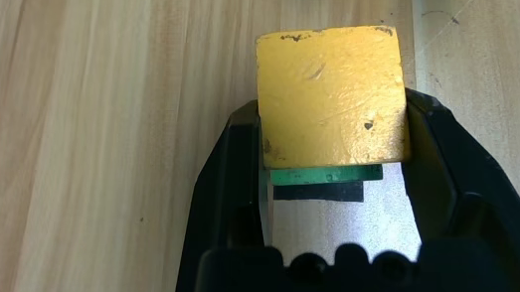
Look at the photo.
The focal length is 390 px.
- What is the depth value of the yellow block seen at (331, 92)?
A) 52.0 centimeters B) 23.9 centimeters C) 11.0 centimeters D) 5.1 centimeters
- C) 11.0 centimeters
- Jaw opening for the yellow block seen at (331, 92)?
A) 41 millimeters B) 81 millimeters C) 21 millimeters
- A) 41 millimeters
